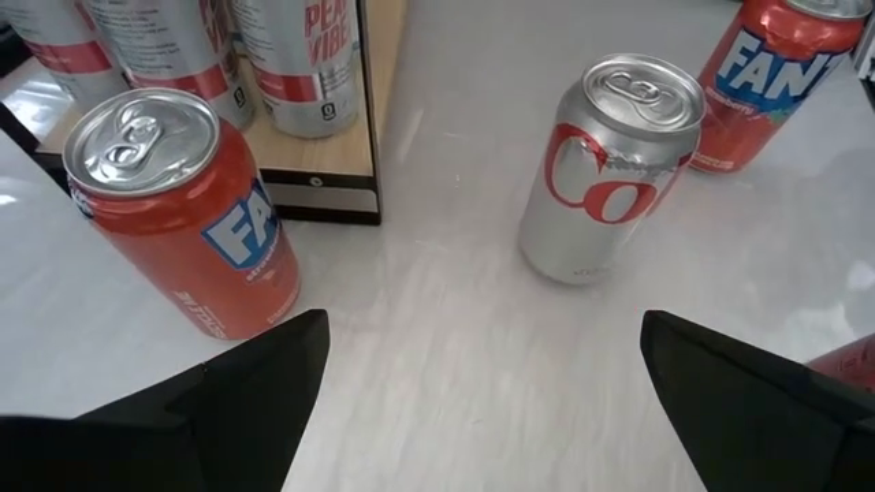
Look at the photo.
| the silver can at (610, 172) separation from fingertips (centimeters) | 12 |
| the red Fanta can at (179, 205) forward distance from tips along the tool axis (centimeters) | 5 |
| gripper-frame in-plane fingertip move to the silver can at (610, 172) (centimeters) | 6 to the right, then 2 up |
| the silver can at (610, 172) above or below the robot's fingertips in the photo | above |
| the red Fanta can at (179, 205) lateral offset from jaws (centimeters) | 10 to the left |
